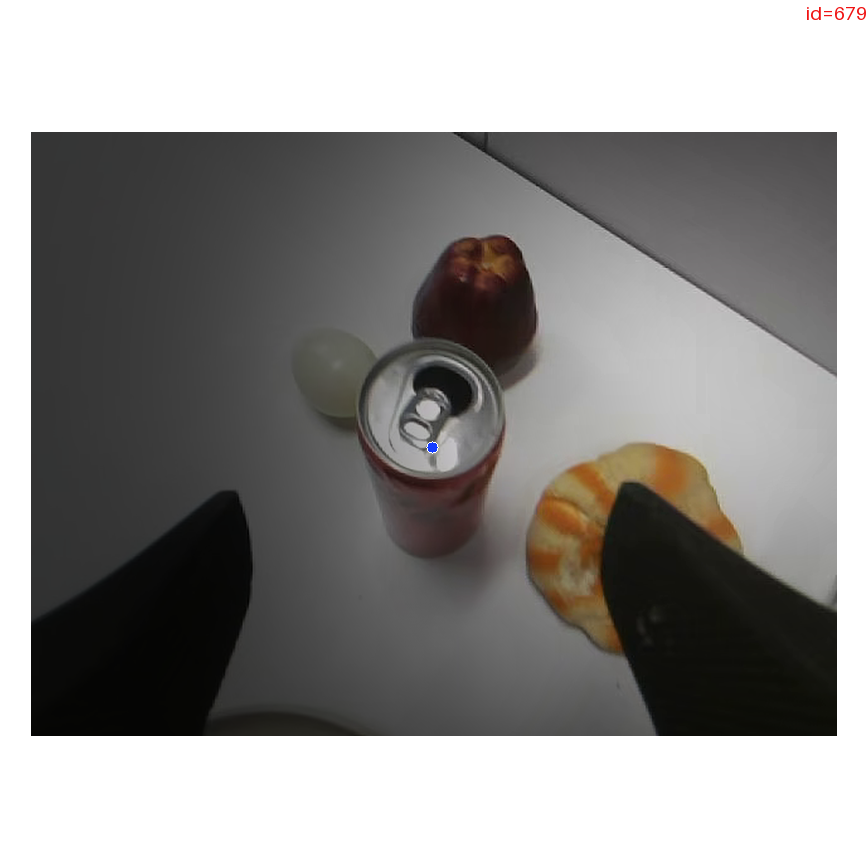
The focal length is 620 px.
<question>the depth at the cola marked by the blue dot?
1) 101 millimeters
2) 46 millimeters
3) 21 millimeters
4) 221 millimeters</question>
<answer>4</answer>
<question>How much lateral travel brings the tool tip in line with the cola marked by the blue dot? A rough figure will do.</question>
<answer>right by 2 millimeters</answer>
